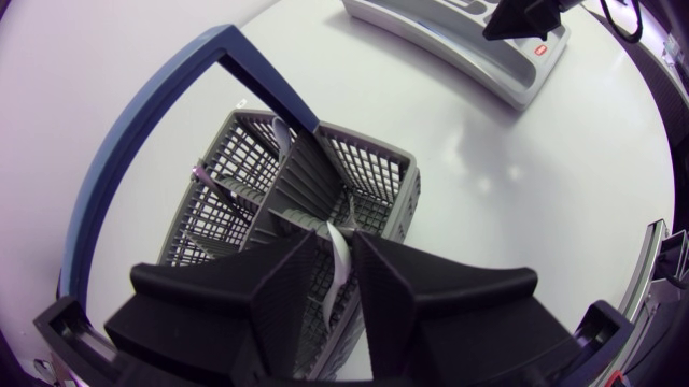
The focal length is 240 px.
Which one's nearer, the spot at pixel [510, 246] or the spot at pixel [141, 168]?
Answer: The spot at pixel [510, 246] sits closer.
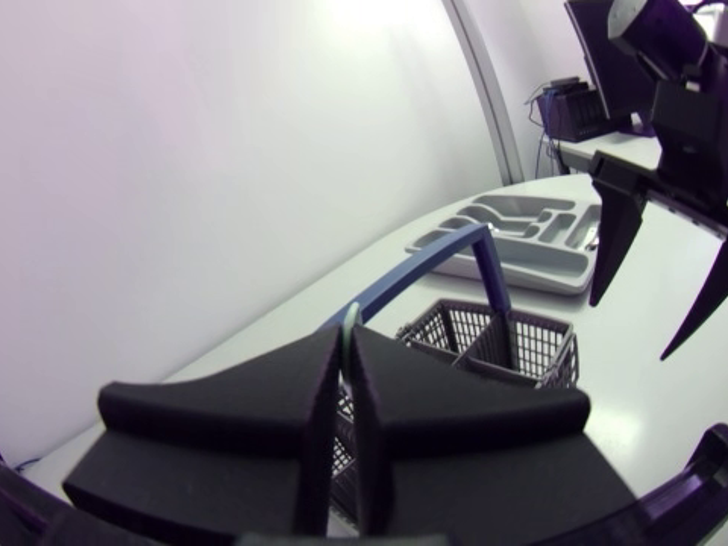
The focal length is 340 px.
Which one's nearer, the spot at pixel [566, 123] or the spot at pixel [140, 58]?
Answer: The spot at pixel [140, 58] sits closer.
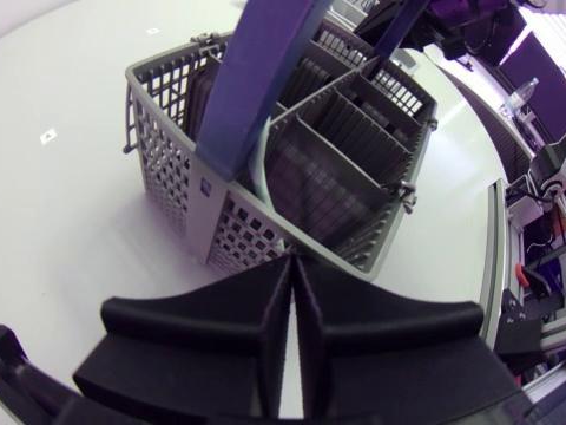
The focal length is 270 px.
Which one's nearer, the spot at pixel [506, 272] or the spot at pixel [164, 273]?
Answer: The spot at pixel [164, 273] sits closer.
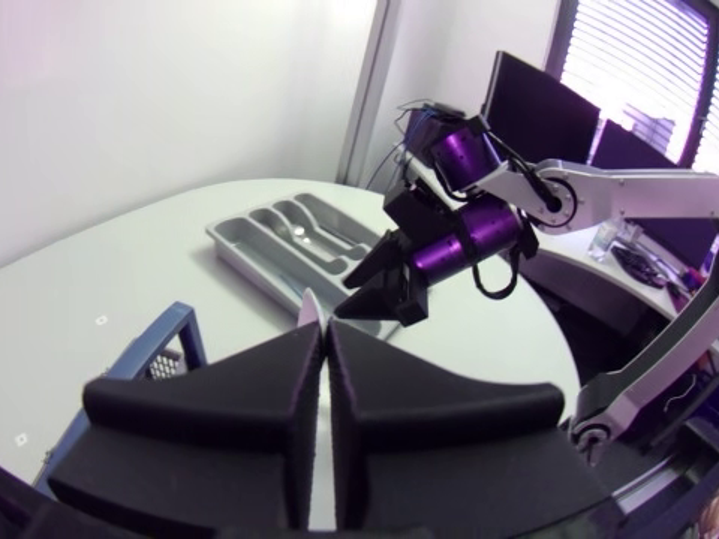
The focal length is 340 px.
Which one's nearer, the spot at pixel [586, 294] or the spot at pixel [322, 496]?
Answer: The spot at pixel [322, 496] sits closer.
